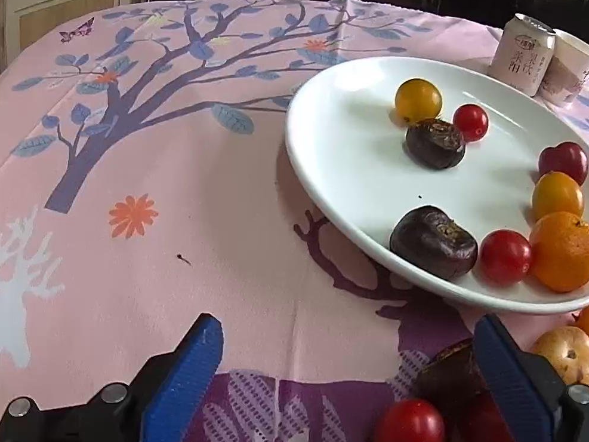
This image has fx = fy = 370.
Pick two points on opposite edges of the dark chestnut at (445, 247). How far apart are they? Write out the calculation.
True size ≈ 4.4 cm
Opposite edges: (399, 220), (474, 264)
Size in the image = √((474 − 399)² + (264 − 220)²) = 87 px
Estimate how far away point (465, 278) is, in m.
0.18
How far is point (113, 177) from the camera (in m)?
0.21
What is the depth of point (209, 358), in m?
0.10
